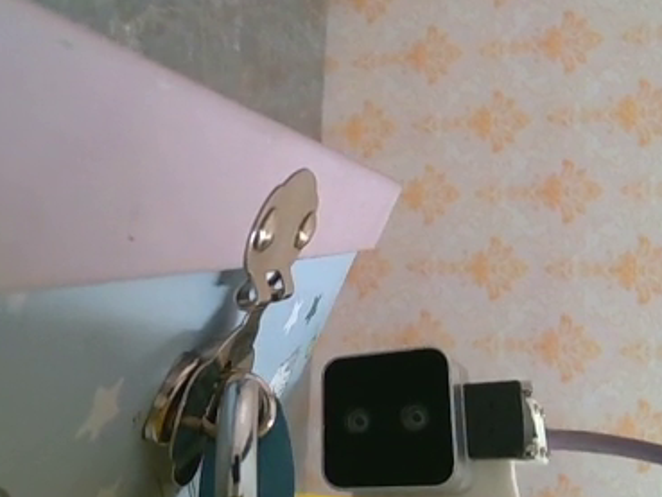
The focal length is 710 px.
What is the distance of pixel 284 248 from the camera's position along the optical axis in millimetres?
96

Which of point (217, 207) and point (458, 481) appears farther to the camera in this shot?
point (458, 481)

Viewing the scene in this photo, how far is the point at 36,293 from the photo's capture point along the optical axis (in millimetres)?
55

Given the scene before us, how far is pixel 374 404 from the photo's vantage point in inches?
8.48

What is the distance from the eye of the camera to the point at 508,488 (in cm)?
20.9

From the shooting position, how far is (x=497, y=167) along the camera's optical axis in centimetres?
69.9

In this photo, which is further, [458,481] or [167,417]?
[458,481]

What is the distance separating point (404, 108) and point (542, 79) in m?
0.128

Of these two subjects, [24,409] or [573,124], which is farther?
[573,124]

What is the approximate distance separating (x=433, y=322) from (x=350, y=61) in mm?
281

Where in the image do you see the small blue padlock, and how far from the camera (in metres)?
(250,472), 0.080 metres

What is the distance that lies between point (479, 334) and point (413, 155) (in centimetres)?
18.6

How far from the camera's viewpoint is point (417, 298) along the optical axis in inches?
27.23

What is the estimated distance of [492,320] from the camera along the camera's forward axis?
67.4cm

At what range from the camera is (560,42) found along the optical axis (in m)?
0.704

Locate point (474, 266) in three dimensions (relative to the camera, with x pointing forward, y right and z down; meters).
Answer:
(0.686, 0.133, 0.018)

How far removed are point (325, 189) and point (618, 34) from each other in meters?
0.670

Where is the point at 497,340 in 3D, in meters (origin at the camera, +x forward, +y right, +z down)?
(0.672, 0.152, 0.086)
